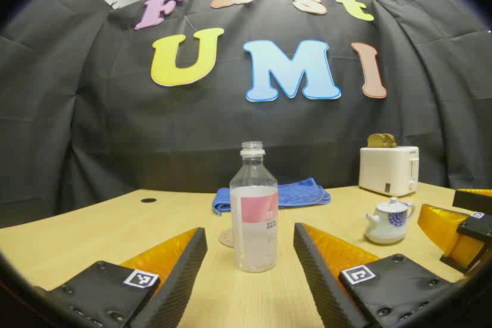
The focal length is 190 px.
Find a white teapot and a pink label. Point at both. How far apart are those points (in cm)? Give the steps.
White teapot: at (386, 227), depth ≈ 21.8 cm
Pink label: at (257, 207), depth ≈ 21.6 cm
Gap across the image ≈ 23.3 cm
Depth gap = 21.8 - 21.6 = 0.2 cm
Total distance = sqrt(gap across the image^2 + depth gap^2) = sqrt(23.3^2 + 0.2^2) = 23.3 cm
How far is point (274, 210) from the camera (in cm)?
22.3
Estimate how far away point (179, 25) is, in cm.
75.0
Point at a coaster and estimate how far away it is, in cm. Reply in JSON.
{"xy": [225, 236], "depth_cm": 35.1}
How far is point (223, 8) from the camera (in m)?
0.733
